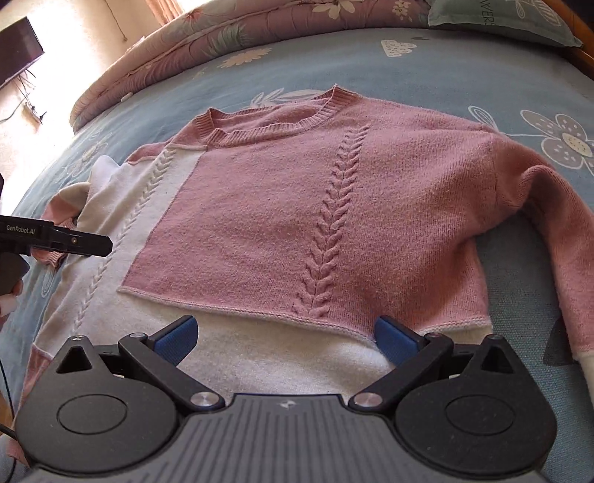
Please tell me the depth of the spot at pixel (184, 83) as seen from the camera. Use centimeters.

around 59.4 centimeters

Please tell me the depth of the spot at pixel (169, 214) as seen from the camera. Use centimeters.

around 25.6 centimeters

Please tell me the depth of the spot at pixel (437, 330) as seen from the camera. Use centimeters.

around 12.0 centimeters

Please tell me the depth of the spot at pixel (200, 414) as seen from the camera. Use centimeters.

around 5.2 centimeters

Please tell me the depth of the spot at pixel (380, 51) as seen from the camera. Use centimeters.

around 37.8 centimeters

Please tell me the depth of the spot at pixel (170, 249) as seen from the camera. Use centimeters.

around 22.3 centimeters

